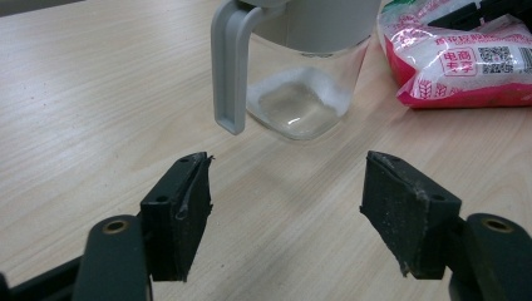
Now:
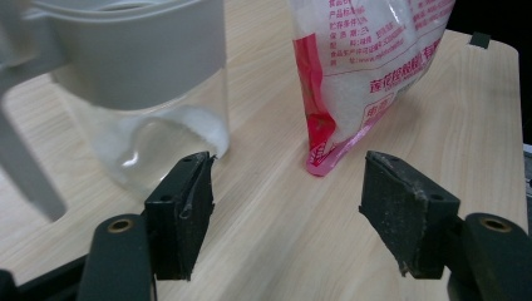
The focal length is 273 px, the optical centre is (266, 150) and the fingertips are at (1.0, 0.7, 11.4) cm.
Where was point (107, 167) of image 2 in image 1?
[252, 108]
